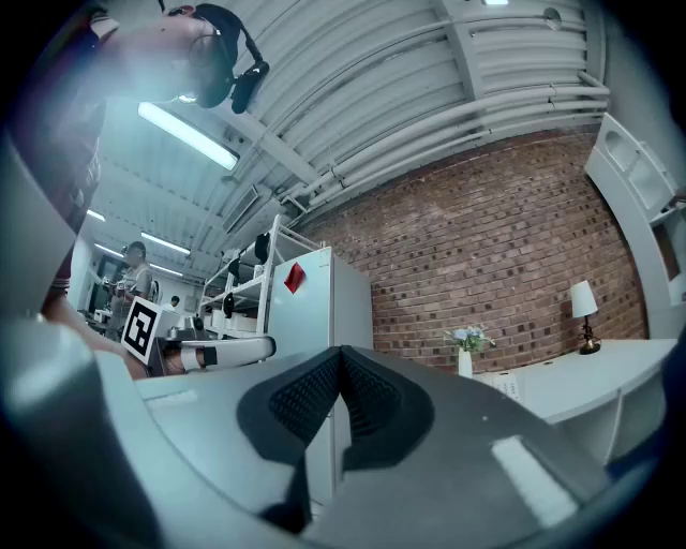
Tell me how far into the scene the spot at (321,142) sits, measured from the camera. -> The depth is 1.47 metres.
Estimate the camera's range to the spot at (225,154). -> Depth: 1.13 metres.
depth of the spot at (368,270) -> It's 1.42 metres away.
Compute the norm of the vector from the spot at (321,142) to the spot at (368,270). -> Roughly 1.46 metres.
